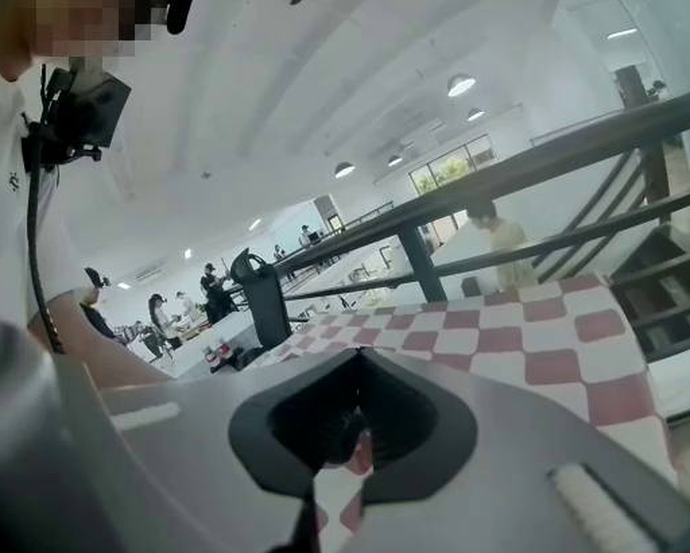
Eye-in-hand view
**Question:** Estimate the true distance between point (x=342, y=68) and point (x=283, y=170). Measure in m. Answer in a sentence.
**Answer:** The actual distance between point (x=342, y=68) and point (x=283, y=170) is close to 2.81 m.

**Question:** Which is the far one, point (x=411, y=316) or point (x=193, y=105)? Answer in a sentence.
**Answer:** Measured from the camera, the farther of point (x=411, y=316) and point (x=193, y=105) is point (x=193, y=105).

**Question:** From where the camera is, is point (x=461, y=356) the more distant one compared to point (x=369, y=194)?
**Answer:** No

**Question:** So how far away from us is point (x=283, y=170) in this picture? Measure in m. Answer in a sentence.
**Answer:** Measured from the camera, point (x=283, y=170) is 4.72 m away.

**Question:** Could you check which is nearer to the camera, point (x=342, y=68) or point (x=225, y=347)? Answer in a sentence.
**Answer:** Between point (x=342, y=68) and point (x=225, y=347), the lens is nearest to point (x=225, y=347).

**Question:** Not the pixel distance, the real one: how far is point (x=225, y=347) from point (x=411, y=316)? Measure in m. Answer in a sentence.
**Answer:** Measured in 3D, the distance from point (x=225, y=347) to point (x=411, y=316) is 1.25 m.

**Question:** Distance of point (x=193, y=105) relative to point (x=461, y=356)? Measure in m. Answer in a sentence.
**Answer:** The straight-line distance between point (x=461, y=356) and point (x=193, y=105) is 4.17 m.

